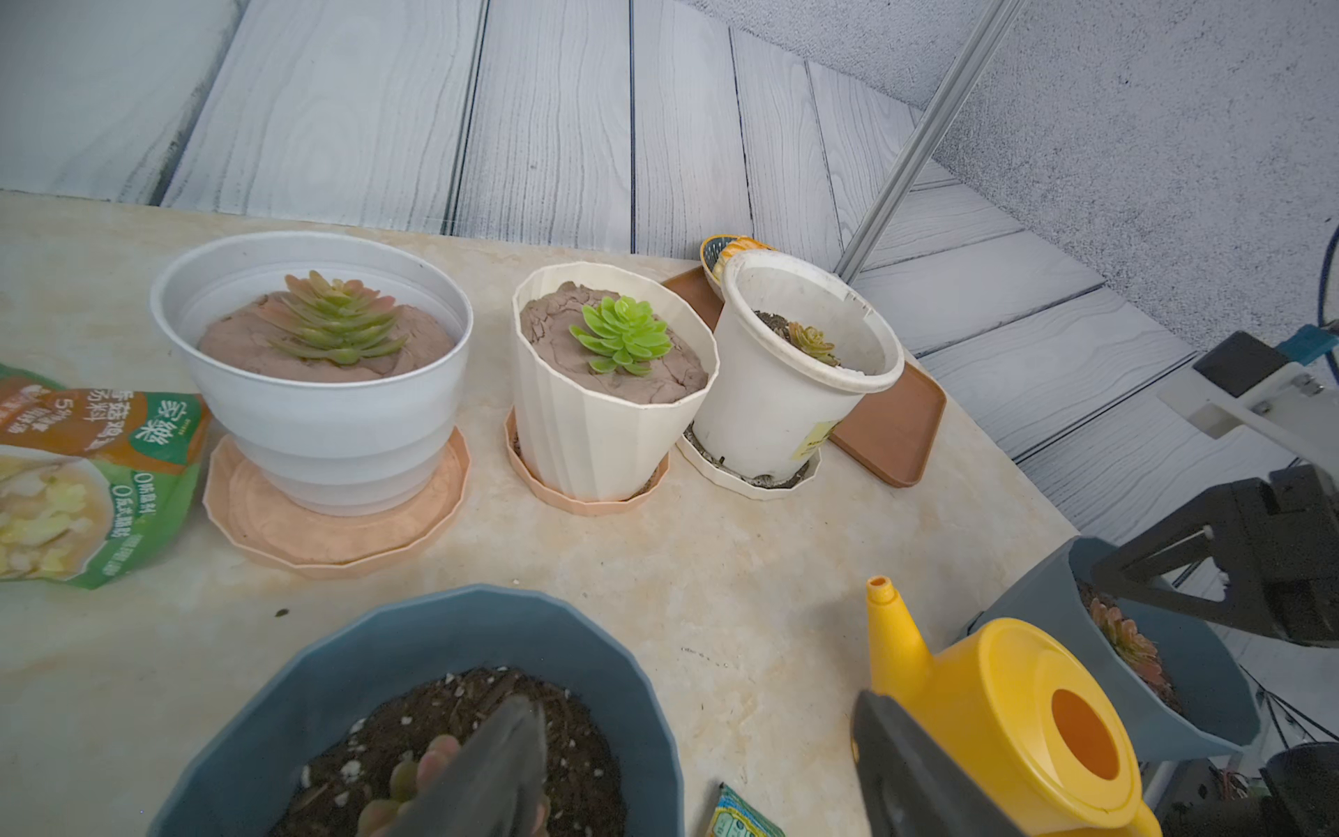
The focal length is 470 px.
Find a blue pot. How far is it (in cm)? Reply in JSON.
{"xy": [462, 629], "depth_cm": 18.7}
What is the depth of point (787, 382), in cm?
35.0
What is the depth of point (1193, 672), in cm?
34.0
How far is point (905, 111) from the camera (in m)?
0.710
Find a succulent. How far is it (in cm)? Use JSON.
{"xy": [337, 318], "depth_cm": 24.2}
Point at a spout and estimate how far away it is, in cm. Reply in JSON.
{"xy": [899, 655], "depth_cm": 27.7}
